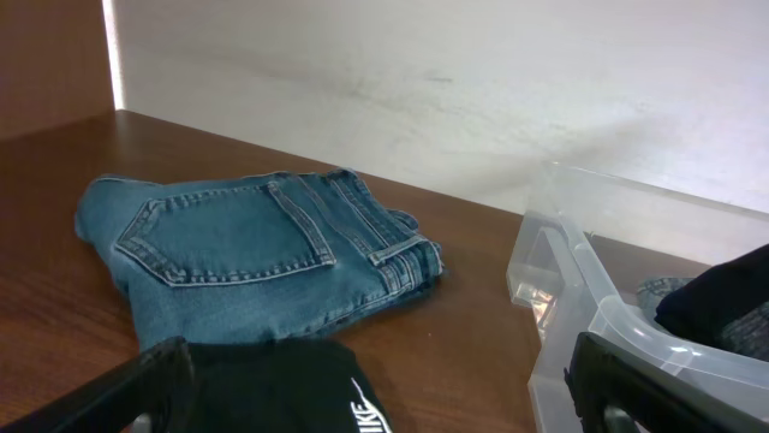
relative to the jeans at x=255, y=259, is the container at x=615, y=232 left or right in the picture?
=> right
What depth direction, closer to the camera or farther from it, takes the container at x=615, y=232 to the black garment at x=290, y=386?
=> closer
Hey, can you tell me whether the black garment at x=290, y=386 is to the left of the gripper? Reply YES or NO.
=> YES
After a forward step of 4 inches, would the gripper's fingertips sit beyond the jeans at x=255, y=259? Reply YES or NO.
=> NO
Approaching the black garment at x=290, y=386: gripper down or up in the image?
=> down
